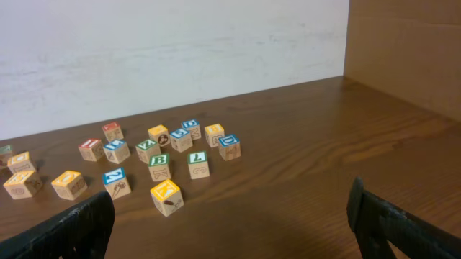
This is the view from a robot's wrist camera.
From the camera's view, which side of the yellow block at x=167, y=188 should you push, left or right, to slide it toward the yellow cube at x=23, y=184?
right

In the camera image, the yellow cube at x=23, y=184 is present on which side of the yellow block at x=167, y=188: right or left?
left

